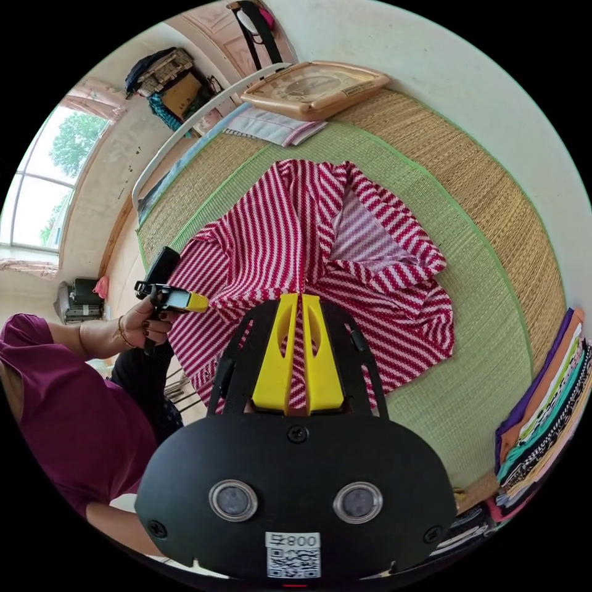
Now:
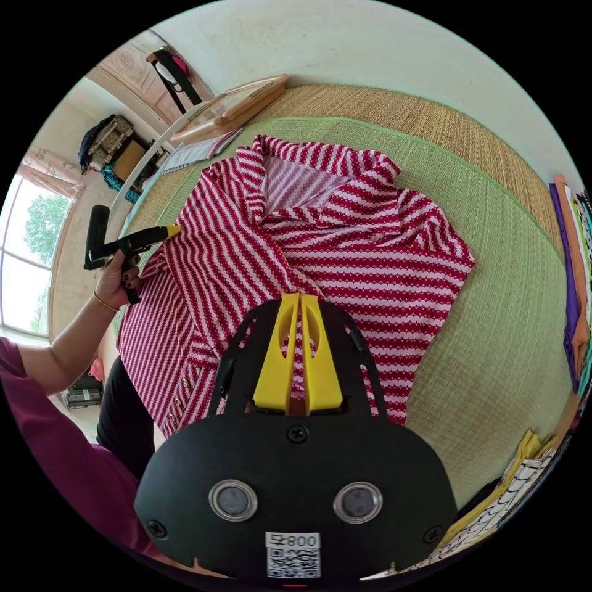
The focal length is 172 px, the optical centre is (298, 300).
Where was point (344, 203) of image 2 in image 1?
[391, 280]
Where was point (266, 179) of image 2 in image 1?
[340, 215]
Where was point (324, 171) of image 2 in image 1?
[390, 234]
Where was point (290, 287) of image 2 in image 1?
hidden
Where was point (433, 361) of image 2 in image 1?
[395, 396]
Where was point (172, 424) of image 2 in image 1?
[204, 378]
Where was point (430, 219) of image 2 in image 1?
[441, 316]
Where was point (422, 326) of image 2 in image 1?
[398, 377]
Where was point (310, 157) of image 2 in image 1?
[385, 217]
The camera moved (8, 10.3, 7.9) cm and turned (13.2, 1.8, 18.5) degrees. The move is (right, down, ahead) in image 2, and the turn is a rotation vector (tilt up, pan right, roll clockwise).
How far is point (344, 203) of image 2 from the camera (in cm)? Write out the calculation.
Match in image 1: (391, 280)
Lens distortion: too large to triangulate
Depth by eye ≈ 19.3 cm
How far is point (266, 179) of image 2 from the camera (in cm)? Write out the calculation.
Match in image 1: (340, 215)
Lens distortion: too large to triangulate
Depth by eye ≈ 24.8 cm
